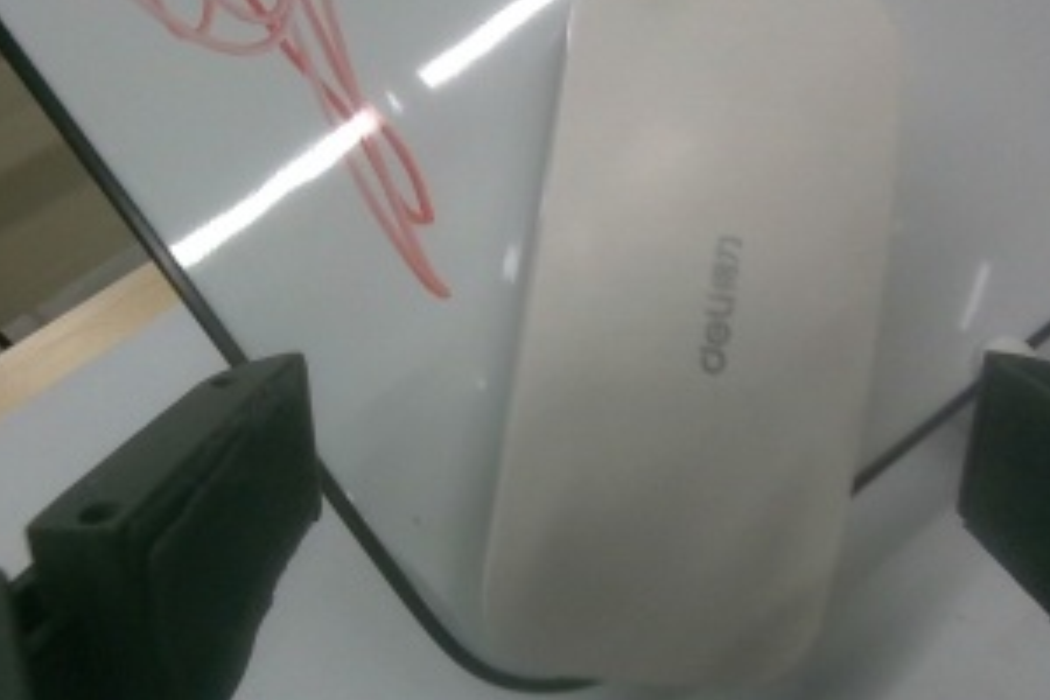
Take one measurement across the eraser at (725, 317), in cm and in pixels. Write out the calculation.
Real span ≈ 6.3 cm
Endpoints: (528, 288), (874, 340)
Apparent span = √((874 − 528)² + (340 − 288)²) = 350 px
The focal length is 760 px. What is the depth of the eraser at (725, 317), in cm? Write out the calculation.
Depth = focal length × real span ÷ apparent span = 760 × 6.3 ÷ 350 = 13.7 cm
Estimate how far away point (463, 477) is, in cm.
14.4
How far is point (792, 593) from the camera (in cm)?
13.4
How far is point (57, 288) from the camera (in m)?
1.331
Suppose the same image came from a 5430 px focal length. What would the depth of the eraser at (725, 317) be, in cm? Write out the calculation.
Depth = focal length × real span ÷ apparent span = 5430 × 6.3 ÷ 350 = 97.7 cm
